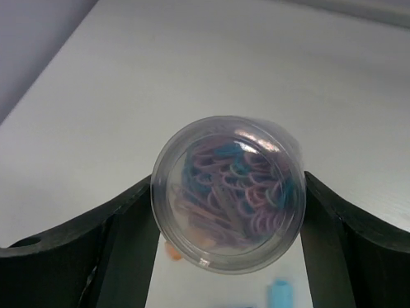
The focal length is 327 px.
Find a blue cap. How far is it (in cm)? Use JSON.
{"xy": [281, 303], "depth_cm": 32.9}
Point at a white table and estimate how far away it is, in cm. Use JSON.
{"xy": [389, 86], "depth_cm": 41.1}
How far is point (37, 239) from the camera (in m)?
0.08
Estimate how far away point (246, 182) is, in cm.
12.1
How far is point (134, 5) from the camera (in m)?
0.61
